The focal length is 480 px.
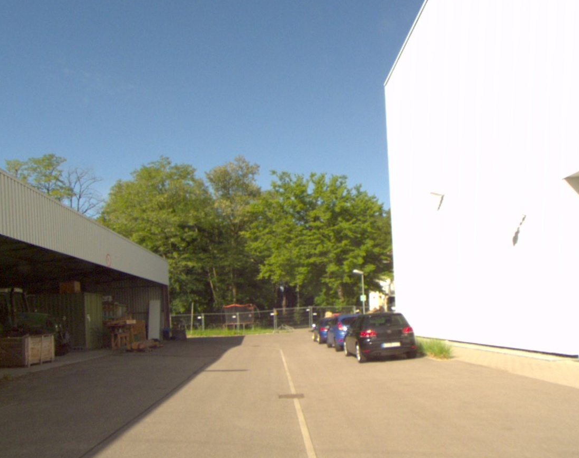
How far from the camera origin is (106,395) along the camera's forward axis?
9824 millimetres

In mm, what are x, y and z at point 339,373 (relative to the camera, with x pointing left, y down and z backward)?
(-1366, 3986, -12853)

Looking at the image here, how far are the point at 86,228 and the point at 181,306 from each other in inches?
1027

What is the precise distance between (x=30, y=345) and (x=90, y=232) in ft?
18.2

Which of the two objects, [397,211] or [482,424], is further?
[397,211]

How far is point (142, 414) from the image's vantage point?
780 cm

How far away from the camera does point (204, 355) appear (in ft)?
63.6

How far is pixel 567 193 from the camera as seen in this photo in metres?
12.0

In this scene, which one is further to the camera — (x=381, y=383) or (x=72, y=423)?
(x=381, y=383)

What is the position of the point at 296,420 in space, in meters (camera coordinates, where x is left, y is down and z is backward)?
(-0.10, 3.14, -7.51)

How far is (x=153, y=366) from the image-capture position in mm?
15847

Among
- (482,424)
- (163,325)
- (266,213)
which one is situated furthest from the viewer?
(266,213)

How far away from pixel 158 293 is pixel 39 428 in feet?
89.4

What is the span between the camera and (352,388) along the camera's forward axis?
10343 mm

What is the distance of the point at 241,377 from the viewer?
12761 millimetres

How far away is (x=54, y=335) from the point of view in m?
18.8

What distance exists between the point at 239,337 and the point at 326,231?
523 inches

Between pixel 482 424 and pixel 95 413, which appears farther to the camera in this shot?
pixel 95 413

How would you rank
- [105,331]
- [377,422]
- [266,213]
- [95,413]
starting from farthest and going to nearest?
[266,213], [105,331], [95,413], [377,422]

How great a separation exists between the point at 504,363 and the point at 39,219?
14.3 metres

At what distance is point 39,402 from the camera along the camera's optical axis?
30.3 ft

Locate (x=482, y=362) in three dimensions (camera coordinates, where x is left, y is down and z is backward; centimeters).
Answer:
(-525, 365, -1294)

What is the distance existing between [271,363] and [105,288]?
20877 mm
